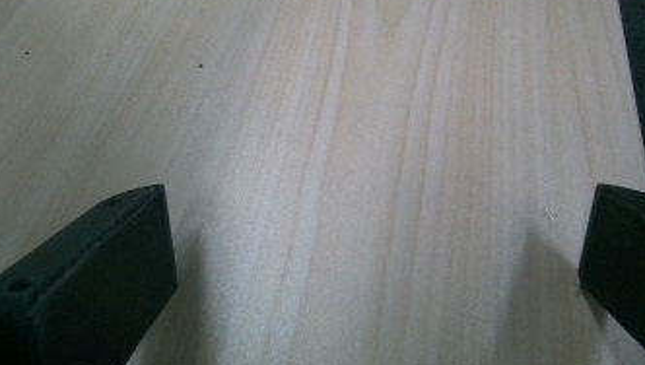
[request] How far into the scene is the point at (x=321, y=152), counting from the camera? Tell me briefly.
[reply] Approximately 11.2 cm.
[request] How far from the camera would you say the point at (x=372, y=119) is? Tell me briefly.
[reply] About 11.6 cm.
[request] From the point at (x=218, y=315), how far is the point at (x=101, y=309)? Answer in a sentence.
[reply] I get 3.4 cm.
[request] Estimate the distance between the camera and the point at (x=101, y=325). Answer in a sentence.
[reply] The camera is 6.4 cm from the point at (x=101, y=325).
